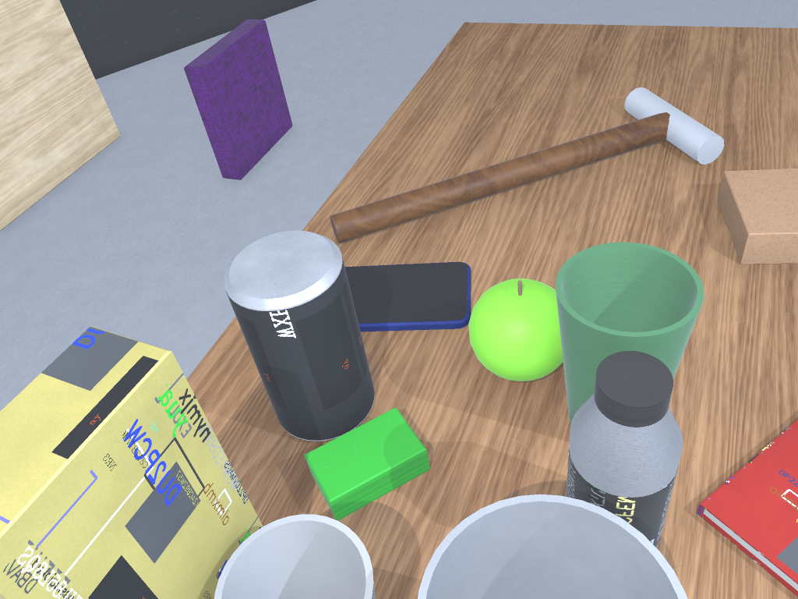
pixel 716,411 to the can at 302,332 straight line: 25.1 centimeters
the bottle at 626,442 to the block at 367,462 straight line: 15.9 centimeters
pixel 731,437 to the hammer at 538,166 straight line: 28.8 centimeters
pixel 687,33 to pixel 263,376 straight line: 67.4 centimeters
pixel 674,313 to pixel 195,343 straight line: 134.5 centimeters
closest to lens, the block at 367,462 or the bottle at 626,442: the bottle
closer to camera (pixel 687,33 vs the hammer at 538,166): the hammer at 538,166
